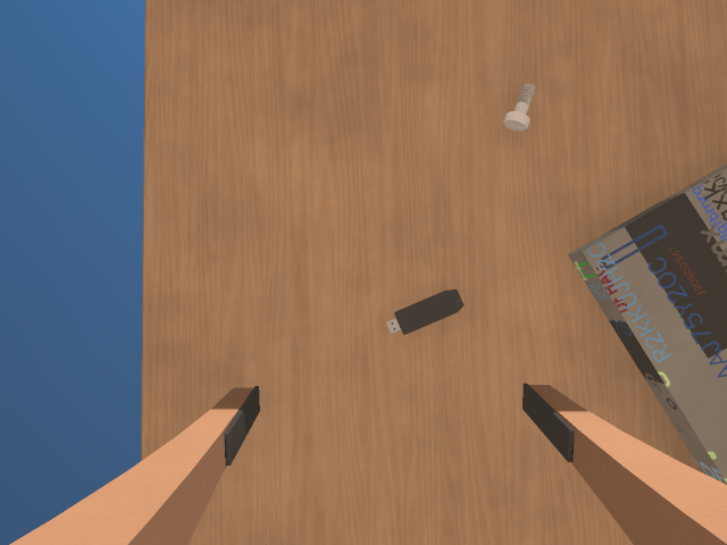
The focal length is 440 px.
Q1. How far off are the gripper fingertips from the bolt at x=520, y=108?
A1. around 21.2 cm

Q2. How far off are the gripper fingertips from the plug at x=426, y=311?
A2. around 13.4 cm

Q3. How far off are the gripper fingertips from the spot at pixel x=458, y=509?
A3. around 17.3 cm

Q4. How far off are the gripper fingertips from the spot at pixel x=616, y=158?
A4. around 23.4 cm

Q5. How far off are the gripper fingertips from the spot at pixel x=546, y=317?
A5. around 17.1 cm

